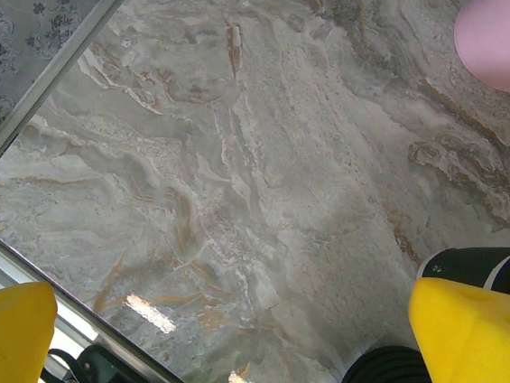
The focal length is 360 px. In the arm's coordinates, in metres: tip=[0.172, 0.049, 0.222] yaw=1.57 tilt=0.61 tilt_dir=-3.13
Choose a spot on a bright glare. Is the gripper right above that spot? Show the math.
Bright glare: pixel (144, 307)
Going straight down, the gripper lands at: (232, 247)
Offset right in the image ≈ -0.074 m
Offset up in the image ≈ -0.051 m
Image right, in the arm's axes = (cos(yaw), sin(yaw)) = (cos(1.57), sin(1.57)) = (0.001, 1.000)
Image up, in the arm's axes = (-sin(yaw), cos(yaw)) = (-1.000, 0.001)
Move = offset right × image right + offset up × image up = -0.074 × (0.001, 1.000) + (-0.051) × (-1.000, 0.001) = (0.051, -0.074) m
New position = tip + move = (0.172, 0.049) + (0.051, -0.074) = (0.223, -0.025) m
Length of the move = √(0.051² + (-0.074)²) = 0.090 m
Lined up (within 0.02 m)? 0.090 ≥ 0.02, so no
